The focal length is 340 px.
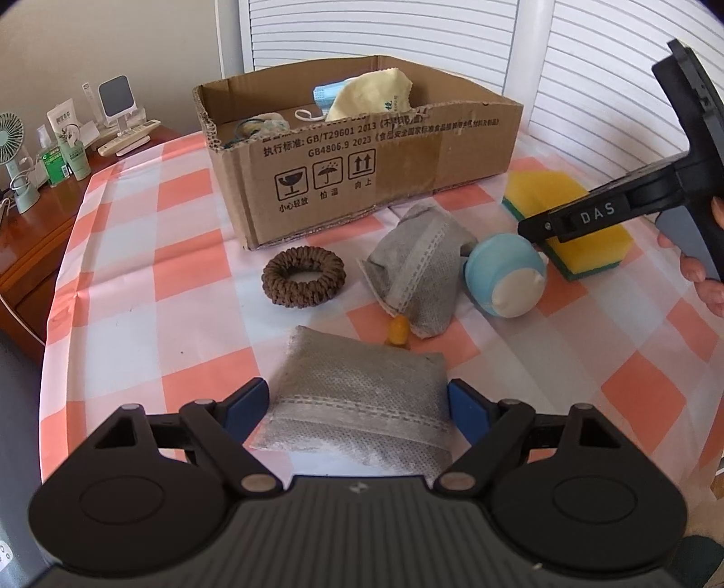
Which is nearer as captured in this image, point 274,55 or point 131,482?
point 131,482

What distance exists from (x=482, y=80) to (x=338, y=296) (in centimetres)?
48.6

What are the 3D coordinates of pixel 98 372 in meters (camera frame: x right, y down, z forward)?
(-0.156, 0.041, 0.154)

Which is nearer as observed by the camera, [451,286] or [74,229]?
[451,286]

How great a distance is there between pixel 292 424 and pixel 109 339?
5.53 inches

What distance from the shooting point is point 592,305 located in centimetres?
19.5

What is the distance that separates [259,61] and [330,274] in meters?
0.88

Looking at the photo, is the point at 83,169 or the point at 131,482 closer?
the point at 131,482

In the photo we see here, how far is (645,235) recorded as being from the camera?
0.25m

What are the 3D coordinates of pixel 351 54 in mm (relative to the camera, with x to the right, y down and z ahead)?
(-16, -513, 558)

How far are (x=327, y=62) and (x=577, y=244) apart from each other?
36.2 cm

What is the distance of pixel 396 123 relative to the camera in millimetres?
195

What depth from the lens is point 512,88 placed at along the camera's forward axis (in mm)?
385

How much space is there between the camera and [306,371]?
0.14 metres

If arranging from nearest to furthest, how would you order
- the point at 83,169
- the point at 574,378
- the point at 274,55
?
the point at 574,378
the point at 83,169
the point at 274,55

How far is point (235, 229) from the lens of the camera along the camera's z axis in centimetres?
20.4

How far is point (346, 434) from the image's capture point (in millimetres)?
121

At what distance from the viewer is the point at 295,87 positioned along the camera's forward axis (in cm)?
35.4

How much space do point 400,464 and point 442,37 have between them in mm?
609

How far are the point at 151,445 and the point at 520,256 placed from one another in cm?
17.6

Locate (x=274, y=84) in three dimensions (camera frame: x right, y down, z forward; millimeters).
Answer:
(-103, -267, 341)

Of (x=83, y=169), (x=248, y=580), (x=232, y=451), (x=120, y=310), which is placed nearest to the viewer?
(x=248, y=580)

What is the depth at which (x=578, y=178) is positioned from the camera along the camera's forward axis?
310mm
